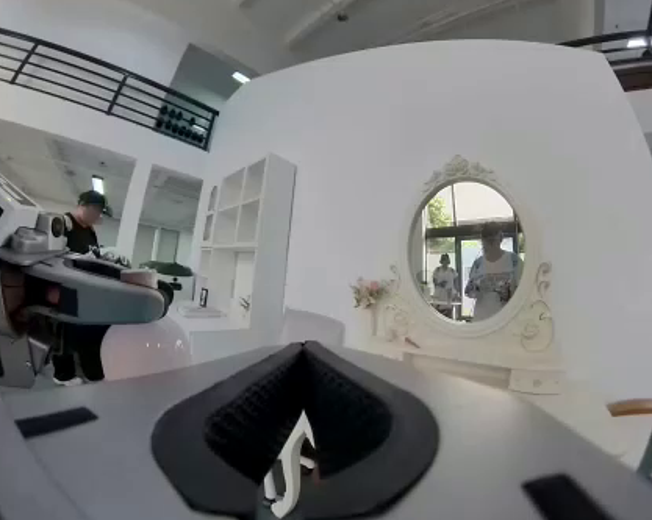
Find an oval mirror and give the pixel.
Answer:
(469,244)

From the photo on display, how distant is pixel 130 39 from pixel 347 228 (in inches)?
192.20

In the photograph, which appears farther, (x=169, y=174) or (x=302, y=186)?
(x=169, y=174)

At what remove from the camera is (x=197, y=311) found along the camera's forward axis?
1.545 m

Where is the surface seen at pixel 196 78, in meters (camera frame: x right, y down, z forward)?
(-2.569, -3.582, 3.455)

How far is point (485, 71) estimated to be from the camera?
83.4cm

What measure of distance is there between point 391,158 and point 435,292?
2.292 feet

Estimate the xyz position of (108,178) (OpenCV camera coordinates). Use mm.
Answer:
(-3875, -1342, 3050)

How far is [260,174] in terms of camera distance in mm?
1556

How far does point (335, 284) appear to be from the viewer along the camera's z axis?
130.2cm

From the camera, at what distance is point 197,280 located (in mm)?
1997

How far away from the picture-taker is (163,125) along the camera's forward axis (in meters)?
2.780

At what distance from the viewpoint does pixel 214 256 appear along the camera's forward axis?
181.7cm

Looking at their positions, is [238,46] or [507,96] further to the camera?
[238,46]

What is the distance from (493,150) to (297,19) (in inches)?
222.77

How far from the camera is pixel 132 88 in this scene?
2.206 metres

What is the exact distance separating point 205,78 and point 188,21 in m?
1.284

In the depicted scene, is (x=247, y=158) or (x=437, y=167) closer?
(x=437, y=167)
